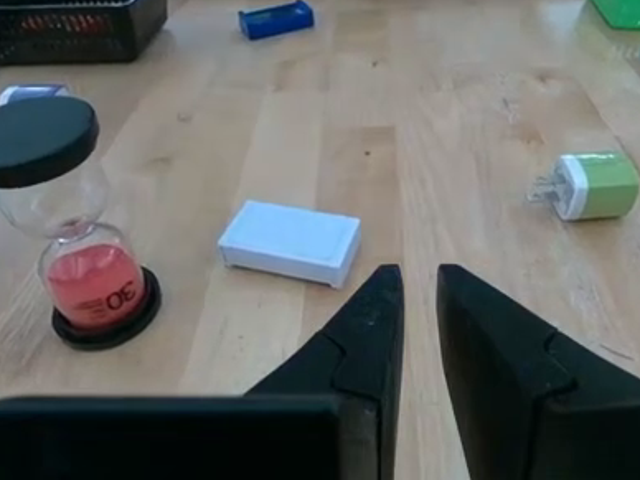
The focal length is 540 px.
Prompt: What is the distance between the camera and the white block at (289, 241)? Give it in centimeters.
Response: 25.0

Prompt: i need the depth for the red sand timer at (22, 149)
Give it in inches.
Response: 6.8

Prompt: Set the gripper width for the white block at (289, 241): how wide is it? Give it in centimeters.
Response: 3.4

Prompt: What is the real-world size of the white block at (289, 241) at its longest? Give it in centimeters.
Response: 6.3

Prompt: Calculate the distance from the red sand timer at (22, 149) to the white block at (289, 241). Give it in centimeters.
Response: 11.5

